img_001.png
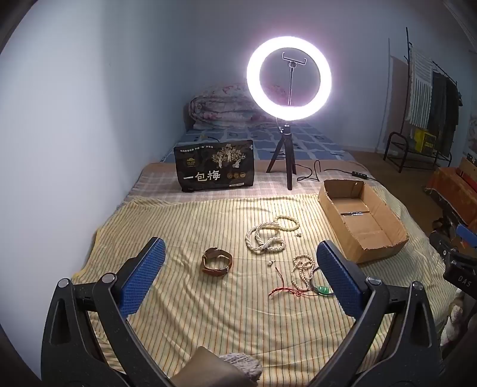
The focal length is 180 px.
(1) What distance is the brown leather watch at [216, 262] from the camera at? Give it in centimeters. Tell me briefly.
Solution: From the viewpoint of this photo, the brown leather watch at [216, 262] is 34.6 cm away.
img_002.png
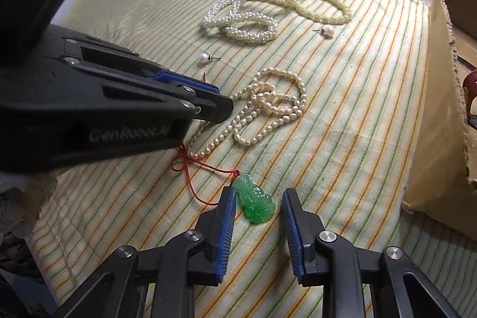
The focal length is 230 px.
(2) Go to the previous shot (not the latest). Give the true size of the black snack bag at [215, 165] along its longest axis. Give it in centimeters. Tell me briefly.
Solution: Tip to tip, the black snack bag at [215, 165] measures about 23.8 cm.
